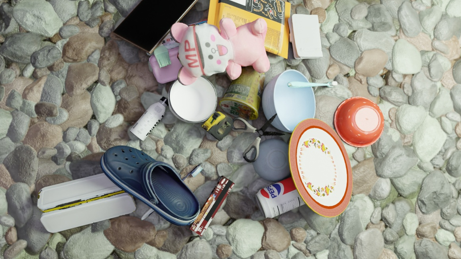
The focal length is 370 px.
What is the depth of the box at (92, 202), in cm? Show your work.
Edge pixels: (40, 220), (133, 197)
Actual size ≈ 22.3 cm
Apparent size = √((133 − 40)² + (220 − 197)²) = 96 px
Distance from the camera = focal length × actual size / apparent size = 370 × 22.3 / 96 = 85.9 cm
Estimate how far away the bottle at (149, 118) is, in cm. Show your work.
Edge pixels: (167, 98), (134, 135)
Actual size ≈ 11.8 cm
Apparent size = √((167 − 134)² + (135 − 98)²) = 50 px
Distance from the camera = focal length × actual size / apparent size = 370 × 11.8 / 50 = 87.3 cm
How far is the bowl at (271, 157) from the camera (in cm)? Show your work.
Edge pixels: (271, 138), (271, 181)
Actual size ≈ 10.4 cm
Apparent size = 181 − 138 = 43 px
Distance from the camera = focal length × actual size / apparent size = 370 × 10.4 / 43 = 89.5 cm
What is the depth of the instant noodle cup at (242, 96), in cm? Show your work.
Edge pixels: (246, 66), (237, 117)
Actual size ≈ 12.3 cm
Apparent size = √((246 − 237)² + (117 − 66)²) = 52 px
Distance from the camera = focal length × actual size / apparent size = 370 × 12.3 / 52 = 87.5 cm
